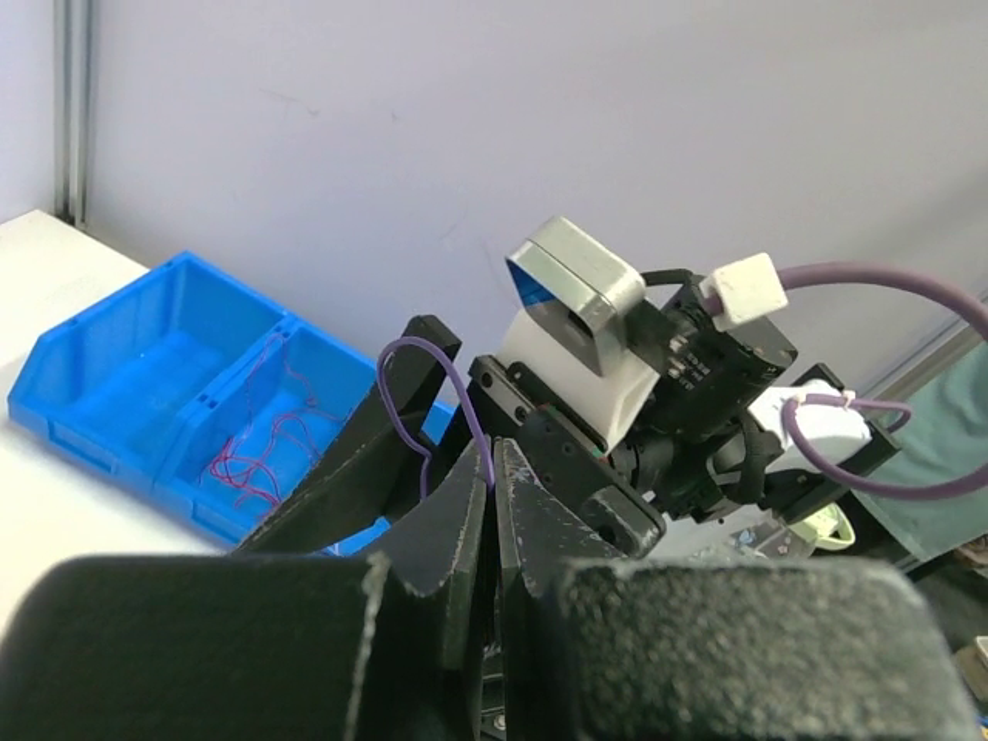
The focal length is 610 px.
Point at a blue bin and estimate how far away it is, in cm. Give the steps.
Position in the image: (182, 377)
Edges: (128, 489), (248, 289)
Apparent span = √((248 − 128)² + (489 − 289)²) = 233 px
Physical span ≈ 25.3 cm
Distance = focal length × physical span / apparent span = 610 × 25.3 / 233 = 66.2 cm
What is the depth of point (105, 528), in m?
0.562
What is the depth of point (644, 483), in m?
0.267
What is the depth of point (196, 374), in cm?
72.5
